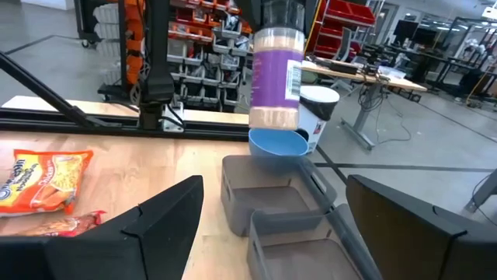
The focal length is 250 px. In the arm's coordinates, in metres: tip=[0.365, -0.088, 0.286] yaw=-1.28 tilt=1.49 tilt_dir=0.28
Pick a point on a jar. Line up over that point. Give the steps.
Jar: pixel (276, 75)
Spot straight below the gripper: below the image
Gap right in the image ≈ 0.008 m
Gap up in the image ≈ 0.128 m
Image right, in the arm's axes = (cos(yaw), sin(yaw)) = (cos(-1.28), sin(-1.28)) = (0.287, -0.958)
Image up, in the arm's axes = (-sin(yaw), cos(yaw)) = (0.958, 0.287)
Move = gap right × image right + gap up × image up = 0.008 × (0.287, -0.958) + 0.128 × (0.958, 0.287) = (0.125, 0.029) m
Target = tip + move = (0.365, -0.088) + (0.125, 0.029) = (0.490, -0.059) m
Length of the move = √(0.125² + 0.029²) = 0.128 m
Lined up before moving (within 0.02 m)? 0.128 ≥ 0.02, so no
